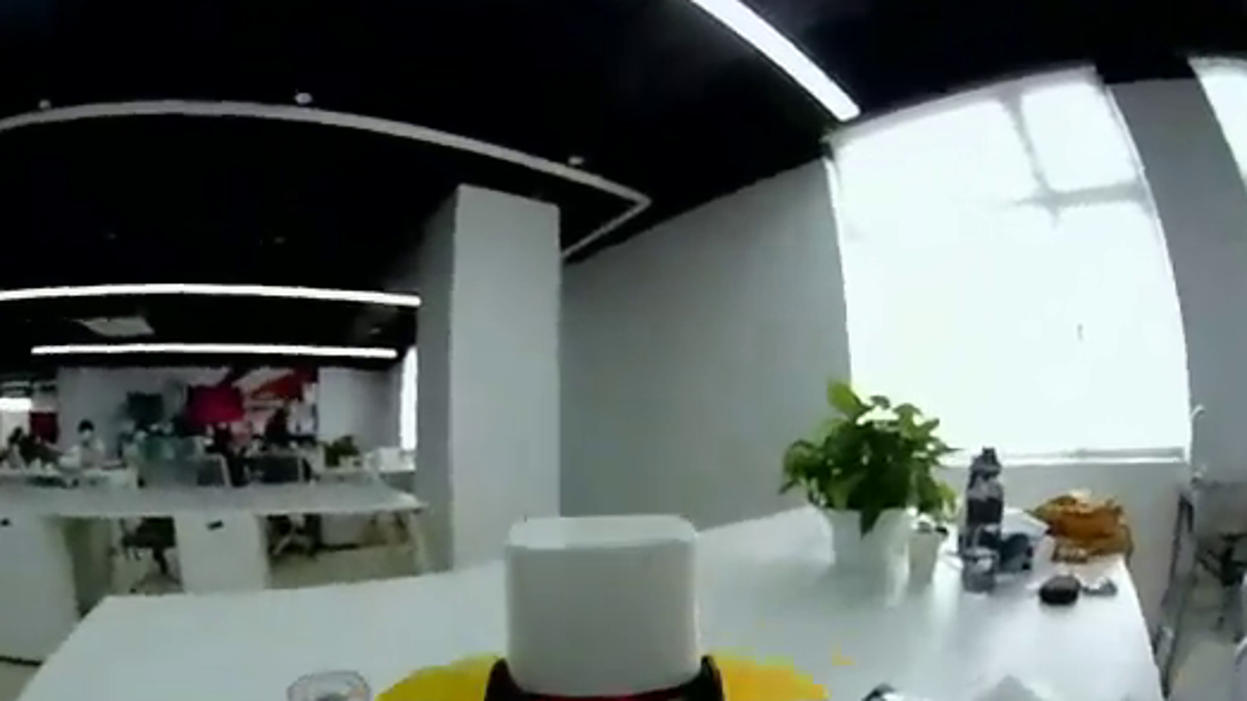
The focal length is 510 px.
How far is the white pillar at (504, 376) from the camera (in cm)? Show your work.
Real size ~ 90.0 cm
Endpoints: (423, 376), (559, 376)
Size in pixels = 559 - 423 = 136 px
Depth = focal length * real size / size in pixels = 510 * 90.0 / 136 = 337.5 cm
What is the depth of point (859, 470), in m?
0.856
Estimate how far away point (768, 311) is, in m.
2.664
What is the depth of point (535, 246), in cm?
325.0
